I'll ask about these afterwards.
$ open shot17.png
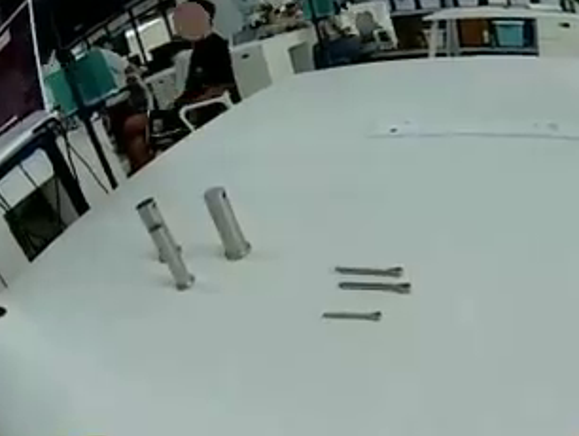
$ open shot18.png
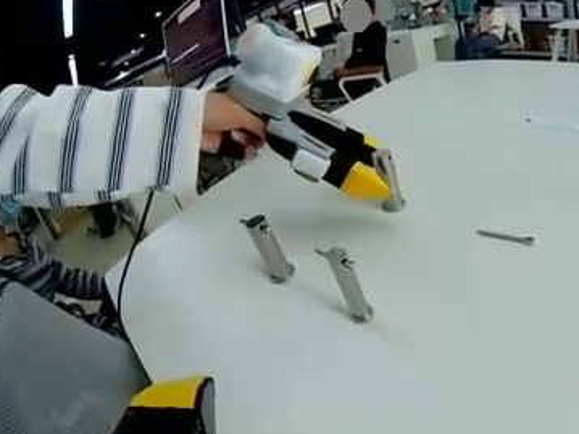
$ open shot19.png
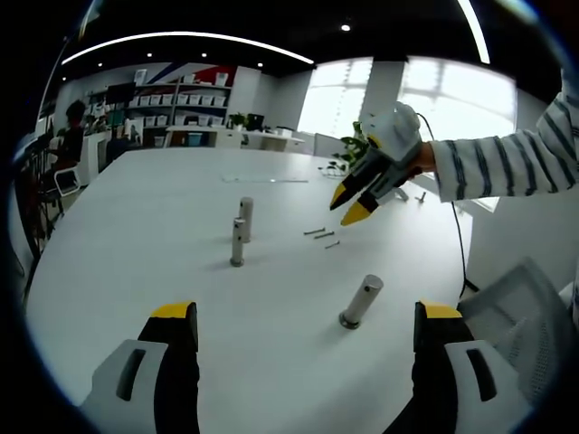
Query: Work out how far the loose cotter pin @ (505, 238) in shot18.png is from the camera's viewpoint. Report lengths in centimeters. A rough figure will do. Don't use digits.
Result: Twenty-five centimetres
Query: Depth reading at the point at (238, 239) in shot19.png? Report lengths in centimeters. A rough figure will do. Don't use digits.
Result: Twenty-one centimetres
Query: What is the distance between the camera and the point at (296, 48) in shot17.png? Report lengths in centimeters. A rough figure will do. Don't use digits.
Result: Three hundred eighty-seven centimetres
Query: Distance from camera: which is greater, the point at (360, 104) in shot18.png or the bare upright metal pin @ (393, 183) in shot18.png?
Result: The point at (360, 104) in shot18.png
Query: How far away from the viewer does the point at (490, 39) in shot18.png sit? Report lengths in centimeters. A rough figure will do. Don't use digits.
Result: Three hundred forty-one centimetres
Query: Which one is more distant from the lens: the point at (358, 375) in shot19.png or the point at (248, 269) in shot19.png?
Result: The point at (248, 269) in shot19.png
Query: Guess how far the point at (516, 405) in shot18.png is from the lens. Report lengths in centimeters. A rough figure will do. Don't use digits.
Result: Fourteen centimetres
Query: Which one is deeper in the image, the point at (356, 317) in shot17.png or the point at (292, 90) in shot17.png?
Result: The point at (292, 90) in shot17.png
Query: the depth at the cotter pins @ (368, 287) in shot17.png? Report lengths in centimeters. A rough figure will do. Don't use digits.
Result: Twenty-eight centimetres
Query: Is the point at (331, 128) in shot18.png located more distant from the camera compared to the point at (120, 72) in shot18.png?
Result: No
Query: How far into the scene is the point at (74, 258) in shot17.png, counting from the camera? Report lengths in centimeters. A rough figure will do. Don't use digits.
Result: Forty-nine centimetres
